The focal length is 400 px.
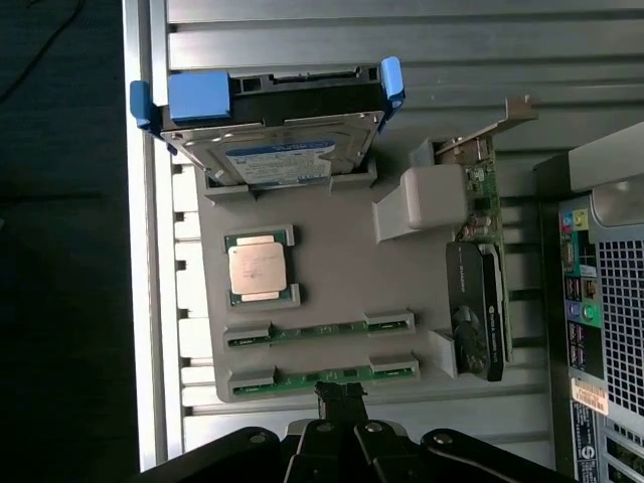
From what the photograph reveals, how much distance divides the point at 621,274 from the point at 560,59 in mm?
198

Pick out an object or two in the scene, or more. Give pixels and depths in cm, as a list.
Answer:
- desk (351, 41): 33.5 cm
- grey holder (332, 242): 32.1 cm

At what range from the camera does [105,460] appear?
1128 mm

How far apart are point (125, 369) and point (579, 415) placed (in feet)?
3.764

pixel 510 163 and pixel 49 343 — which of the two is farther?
pixel 49 343

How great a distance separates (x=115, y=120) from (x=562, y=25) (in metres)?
1.176

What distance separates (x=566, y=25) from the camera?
1.114 feet

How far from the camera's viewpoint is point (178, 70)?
333mm

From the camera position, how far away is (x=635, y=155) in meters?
0.222

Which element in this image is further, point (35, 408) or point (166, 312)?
point (35, 408)

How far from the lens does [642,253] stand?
239 mm

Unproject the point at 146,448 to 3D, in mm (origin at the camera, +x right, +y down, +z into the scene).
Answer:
(-142, 164, 319)

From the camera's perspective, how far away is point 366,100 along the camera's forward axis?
0.176m

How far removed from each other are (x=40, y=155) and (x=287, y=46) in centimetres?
115.3

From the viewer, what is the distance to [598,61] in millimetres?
339

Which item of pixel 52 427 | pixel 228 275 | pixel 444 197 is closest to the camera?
pixel 444 197

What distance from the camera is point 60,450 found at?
113.0 cm

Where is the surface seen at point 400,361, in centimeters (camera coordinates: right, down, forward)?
(6.1, 8.8, 30.1)
